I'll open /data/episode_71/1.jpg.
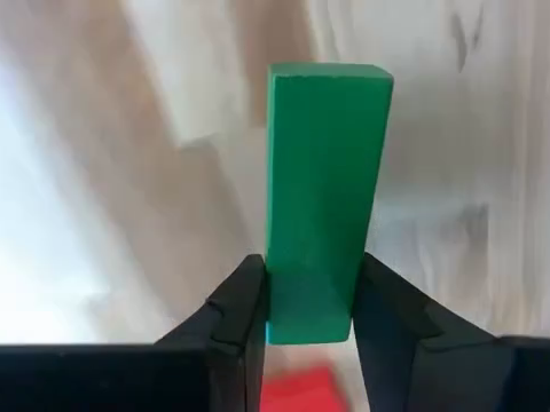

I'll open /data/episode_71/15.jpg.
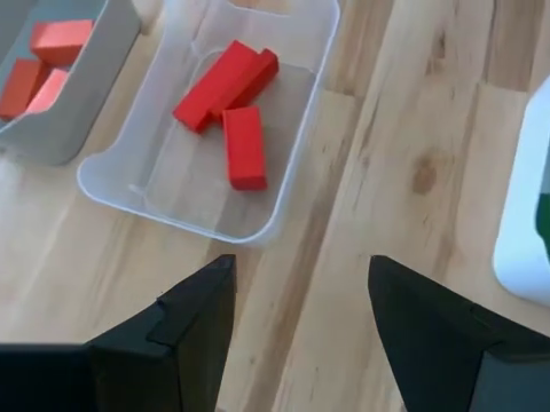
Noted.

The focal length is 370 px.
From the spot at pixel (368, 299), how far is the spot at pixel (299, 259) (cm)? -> They're about 6.2 cm apart.
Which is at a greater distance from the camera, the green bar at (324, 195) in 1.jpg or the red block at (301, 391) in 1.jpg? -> The farther one is the red block.
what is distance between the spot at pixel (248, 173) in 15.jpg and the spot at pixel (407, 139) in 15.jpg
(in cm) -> Straight line: 14.4 cm.
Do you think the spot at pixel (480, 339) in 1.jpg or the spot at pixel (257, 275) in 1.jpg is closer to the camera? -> The spot at pixel (480, 339) in 1.jpg is closer to the camera.
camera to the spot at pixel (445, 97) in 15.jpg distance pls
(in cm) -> It's roughly 33.0 cm from the lens.
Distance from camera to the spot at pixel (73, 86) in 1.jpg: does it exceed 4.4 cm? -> yes
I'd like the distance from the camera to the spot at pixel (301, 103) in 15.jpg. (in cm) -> Depth: 34.0 cm.
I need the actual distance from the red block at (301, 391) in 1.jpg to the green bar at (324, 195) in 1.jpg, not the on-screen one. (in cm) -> I get 9.1 cm.
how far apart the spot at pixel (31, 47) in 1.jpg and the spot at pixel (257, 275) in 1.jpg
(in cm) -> It's about 8.7 cm.
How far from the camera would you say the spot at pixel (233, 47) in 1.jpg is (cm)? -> That's 10.0 cm.
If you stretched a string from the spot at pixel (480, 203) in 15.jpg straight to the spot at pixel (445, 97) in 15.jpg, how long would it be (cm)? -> ~10.0 cm
